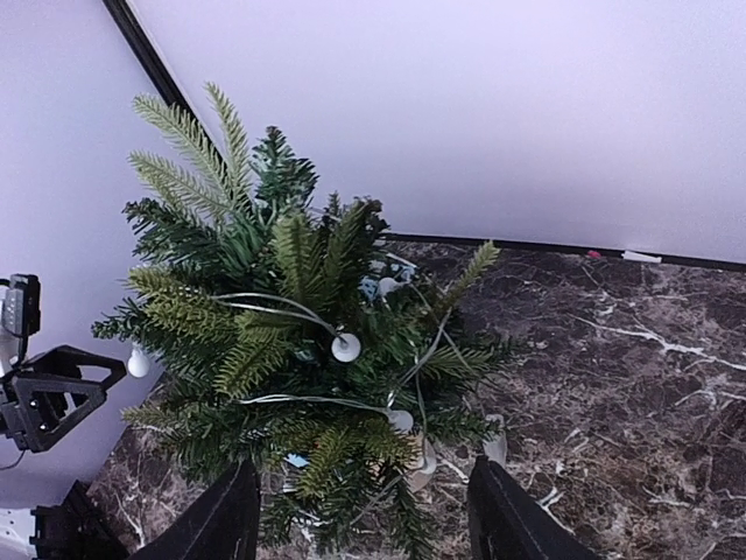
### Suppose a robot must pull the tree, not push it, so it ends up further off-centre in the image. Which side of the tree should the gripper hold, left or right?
left

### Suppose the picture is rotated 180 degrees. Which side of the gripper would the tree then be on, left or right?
right

